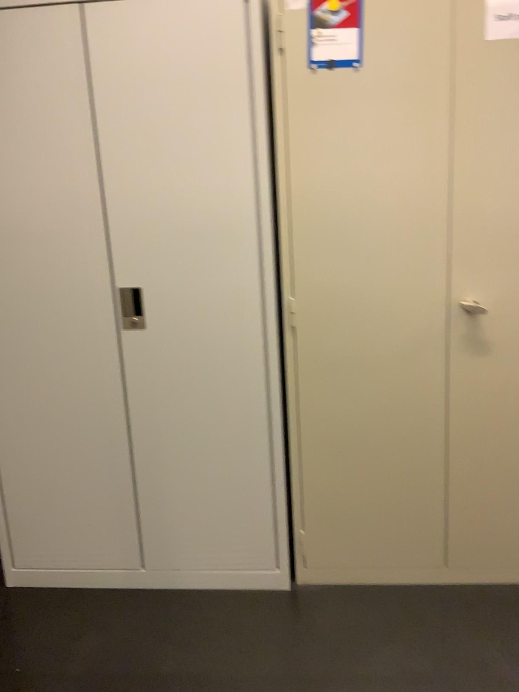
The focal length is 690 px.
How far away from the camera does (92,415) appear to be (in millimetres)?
2225

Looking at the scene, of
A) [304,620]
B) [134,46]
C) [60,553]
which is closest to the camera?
[134,46]

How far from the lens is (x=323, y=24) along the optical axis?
6.10 feet

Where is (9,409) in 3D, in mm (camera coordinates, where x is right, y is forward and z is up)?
(-817, 2256, -205)

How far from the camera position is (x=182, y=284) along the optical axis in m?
2.07

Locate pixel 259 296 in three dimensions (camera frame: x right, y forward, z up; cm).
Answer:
(0, 206, 15)

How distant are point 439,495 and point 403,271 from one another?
0.75 metres

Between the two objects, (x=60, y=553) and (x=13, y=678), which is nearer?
(x=13, y=678)

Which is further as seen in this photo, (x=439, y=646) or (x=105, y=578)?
(x=105, y=578)

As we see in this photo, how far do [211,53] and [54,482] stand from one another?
57.1 inches

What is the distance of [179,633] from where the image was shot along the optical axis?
85.1 inches

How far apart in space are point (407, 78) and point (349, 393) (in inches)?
37.0

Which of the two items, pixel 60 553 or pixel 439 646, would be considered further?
pixel 60 553

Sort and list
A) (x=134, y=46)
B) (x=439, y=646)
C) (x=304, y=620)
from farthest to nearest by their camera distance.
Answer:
(x=304, y=620)
(x=439, y=646)
(x=134, y=46)

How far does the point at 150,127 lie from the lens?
76.7 inches

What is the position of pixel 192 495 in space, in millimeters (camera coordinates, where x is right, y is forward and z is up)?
(-220, 2274, -491)

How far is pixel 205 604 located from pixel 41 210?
4.46 ft

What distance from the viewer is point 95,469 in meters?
2.28

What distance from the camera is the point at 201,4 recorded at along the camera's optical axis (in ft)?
6.05

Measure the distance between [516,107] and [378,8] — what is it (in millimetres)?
473

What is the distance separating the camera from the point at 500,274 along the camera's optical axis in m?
2.02

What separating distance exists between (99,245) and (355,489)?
3.68 ft

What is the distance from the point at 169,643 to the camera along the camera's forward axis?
6.96ft
